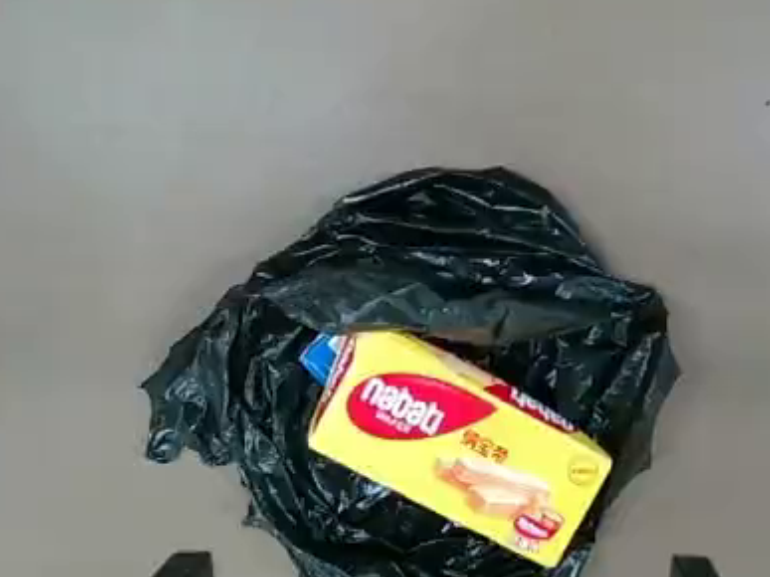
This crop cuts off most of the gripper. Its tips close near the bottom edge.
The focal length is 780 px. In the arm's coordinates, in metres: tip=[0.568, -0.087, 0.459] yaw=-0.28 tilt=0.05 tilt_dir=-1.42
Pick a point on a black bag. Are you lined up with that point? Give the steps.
Black bag: at (472, 261)
Where the gripper would land: (471, 309)
Offset right in the image ≈ -0.001 m
Offset up in the image ≈ 0.021 m
Image right, in the arm's axes = (cos(yaw), sin(yaw)) = (cos(-0.28), sin(-0.28)) = (0.961, -0.276)
Image up, in the arm's axes = (-sin(yaw), cos(yaw)) = (0.276, 0.961)
Move = offset right · image right + offset up · image up = -0.001 · (0.961, -0.276) + 0.021 · (0.276, 0.961) = (0.005, 0.020) m
New position = tip + move = (0.568, -0.087) + (0.005, 0.020) = (0.573, -0.067) m
Length of the move = √(0.005² + 0.020²) = 0.021 m
Lined up (within 0.02 m)? 0.021 ≥ 0.02, so no
